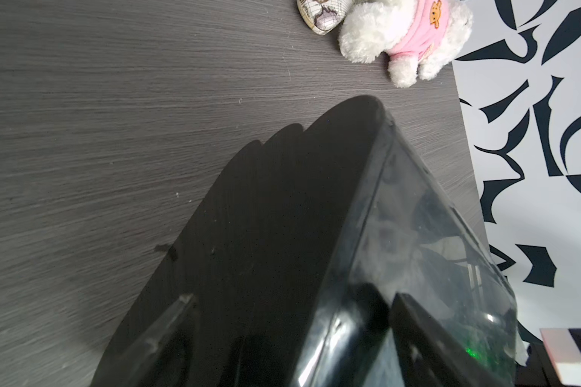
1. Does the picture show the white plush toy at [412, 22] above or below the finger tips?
The white plush toy at [412, 22] appears above the finger tips in the picture.
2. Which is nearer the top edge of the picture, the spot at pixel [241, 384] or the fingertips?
The fingertips are nearer the top of the picture than the spot at pixel [241, 384].
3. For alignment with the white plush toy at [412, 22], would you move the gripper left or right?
Should be right.
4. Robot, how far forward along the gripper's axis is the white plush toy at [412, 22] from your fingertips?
38.9 cm more.
